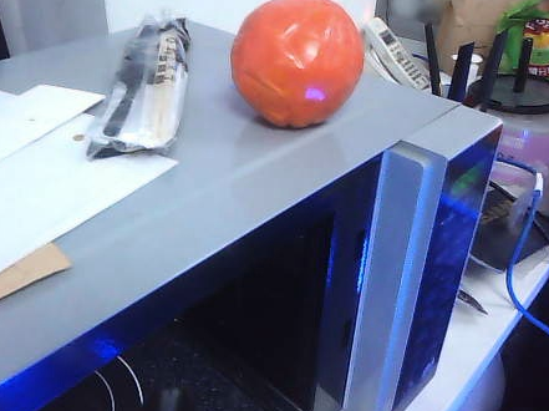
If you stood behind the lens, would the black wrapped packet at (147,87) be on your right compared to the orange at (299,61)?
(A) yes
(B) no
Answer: (B)
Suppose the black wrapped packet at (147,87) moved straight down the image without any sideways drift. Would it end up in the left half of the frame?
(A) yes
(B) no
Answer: (A)
